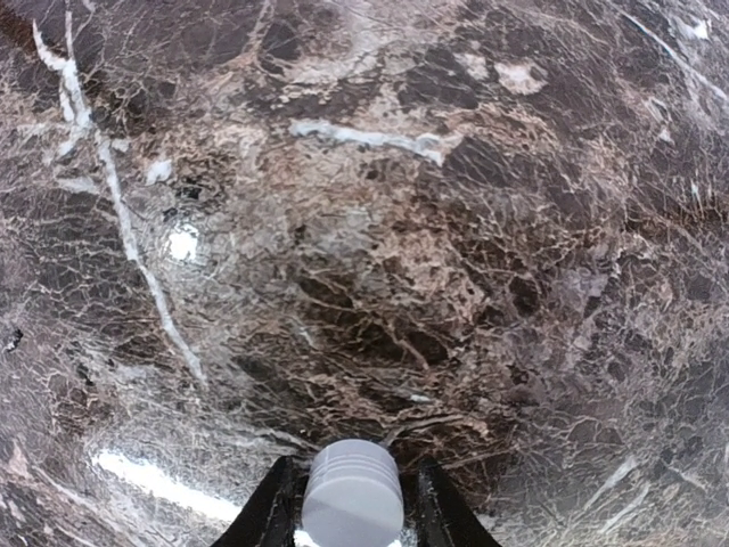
Camera-to-pixel <647, 88> range? I need it in millimetres.
97
Let me know the depth of pixel <567, 416>. I need it in millimetres.
96
How far is pixel <596, 517> from me, looking through this camera? I need it in millimetres.
94
how far apart pixel <596, 517> and pixel <311, 155>
I need it in millimetres.
144
Calculate the distance from pixel <567, 416> to pixel <647, 88>. I need it in millimetres.
112
Please tell me the depth of pixel <311, 155> as seen from the camera. I need it in millimetres.
99
What's the depth to pixel <383, 323>? I need it in millimetres.
98
